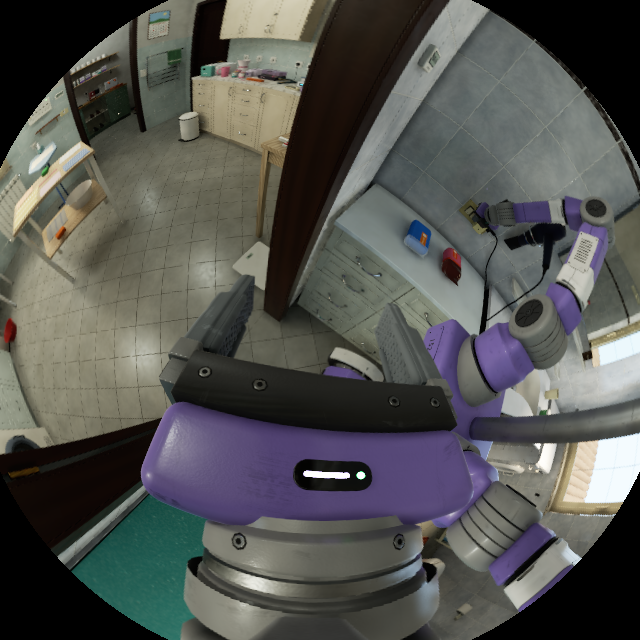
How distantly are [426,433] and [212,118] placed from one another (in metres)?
3.126

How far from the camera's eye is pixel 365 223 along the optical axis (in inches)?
26.80

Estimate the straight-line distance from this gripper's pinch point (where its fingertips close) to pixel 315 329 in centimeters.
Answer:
127.4

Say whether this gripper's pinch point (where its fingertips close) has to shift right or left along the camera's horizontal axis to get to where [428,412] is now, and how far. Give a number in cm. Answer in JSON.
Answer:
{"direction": "right", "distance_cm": 3.8}

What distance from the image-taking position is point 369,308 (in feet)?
3.152

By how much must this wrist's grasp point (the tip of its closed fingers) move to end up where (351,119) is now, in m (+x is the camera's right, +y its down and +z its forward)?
(0.055, -0.337, 0.098)

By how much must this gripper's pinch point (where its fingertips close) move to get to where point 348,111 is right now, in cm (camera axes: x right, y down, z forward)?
(5.0, -34.7, 8.6)

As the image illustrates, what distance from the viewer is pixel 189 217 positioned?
140.1cm

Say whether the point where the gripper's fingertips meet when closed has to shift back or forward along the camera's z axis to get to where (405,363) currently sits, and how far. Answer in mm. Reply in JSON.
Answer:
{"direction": "back", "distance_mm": 49}

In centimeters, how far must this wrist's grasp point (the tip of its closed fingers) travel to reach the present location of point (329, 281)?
83.3

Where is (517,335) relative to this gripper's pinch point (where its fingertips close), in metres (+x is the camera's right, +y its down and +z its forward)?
(0.352, 0.038, 0.111)

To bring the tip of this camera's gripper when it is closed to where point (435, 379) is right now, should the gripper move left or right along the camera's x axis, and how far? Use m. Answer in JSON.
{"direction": "right", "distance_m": 0.056}

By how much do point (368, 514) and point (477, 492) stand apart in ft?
1.062

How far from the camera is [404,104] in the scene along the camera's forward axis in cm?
32.9

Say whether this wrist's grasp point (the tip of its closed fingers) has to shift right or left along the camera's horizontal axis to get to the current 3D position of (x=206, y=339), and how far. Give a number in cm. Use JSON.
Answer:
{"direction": "left", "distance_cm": 4.8}

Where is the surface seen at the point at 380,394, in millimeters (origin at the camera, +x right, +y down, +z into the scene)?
(20, 25, 66)

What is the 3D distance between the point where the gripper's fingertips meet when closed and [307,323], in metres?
1.272

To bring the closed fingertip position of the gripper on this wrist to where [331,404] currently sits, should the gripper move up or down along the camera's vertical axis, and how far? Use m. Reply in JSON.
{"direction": "down", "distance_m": 0.035}

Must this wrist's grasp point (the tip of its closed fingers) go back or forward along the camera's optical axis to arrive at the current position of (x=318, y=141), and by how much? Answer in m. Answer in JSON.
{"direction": "forward", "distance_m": 0.165}

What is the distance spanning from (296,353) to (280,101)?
7.106 ft
